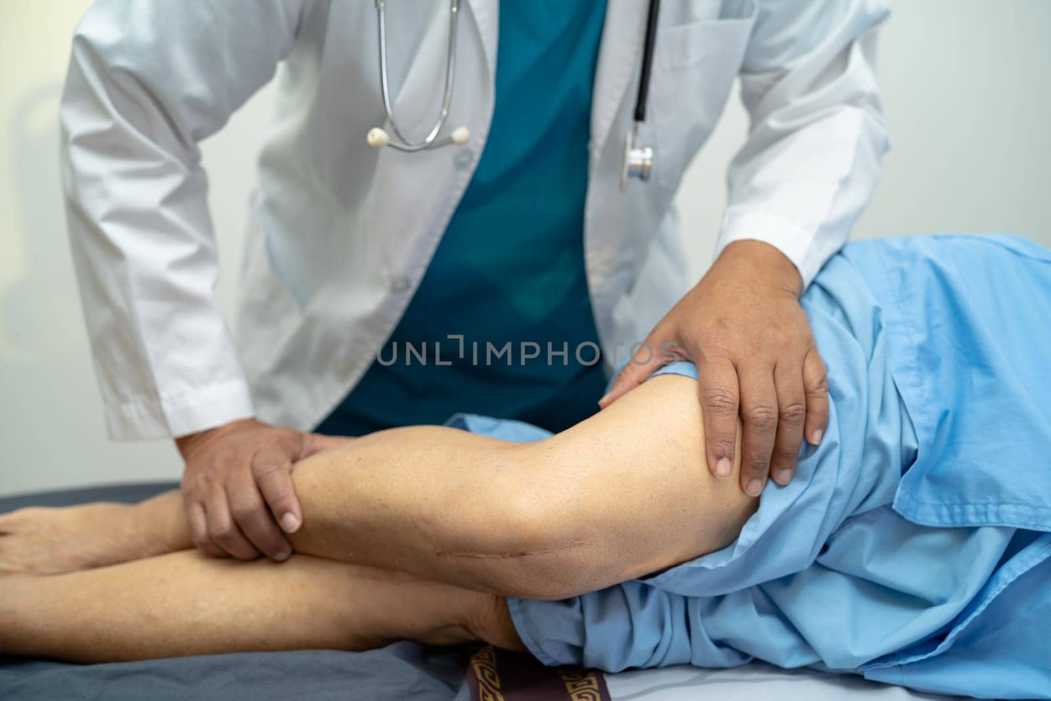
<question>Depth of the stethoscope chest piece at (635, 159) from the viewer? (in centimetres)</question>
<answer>91.8 centimetres</answer>
